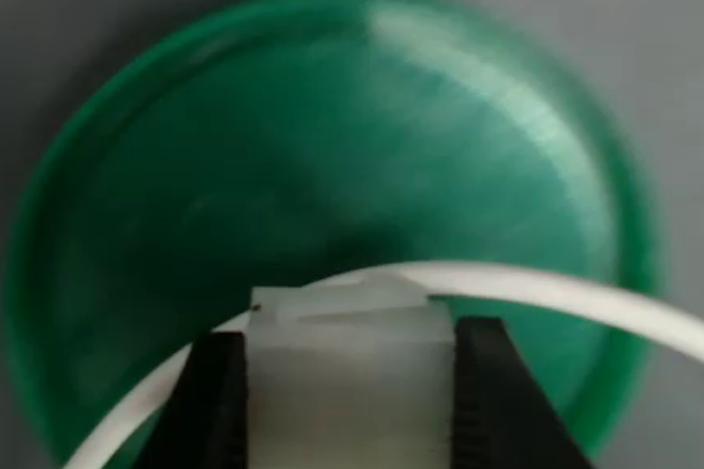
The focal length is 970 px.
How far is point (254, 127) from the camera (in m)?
0.136
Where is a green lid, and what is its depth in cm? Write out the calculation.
Location: (312, 134)
Edge pixels: (7, 272), (597, 106)
Size in pixels = √((597 − 7)² + (272 − 106)²) = 613 px
True size ≈ 8.7 cm
Distance from the camera = focal length × true size ÷ size in pixels = 970 × 8.7 ÷ 613 = 13.8 cm
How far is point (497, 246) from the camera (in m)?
0.143
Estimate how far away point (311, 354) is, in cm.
11.1
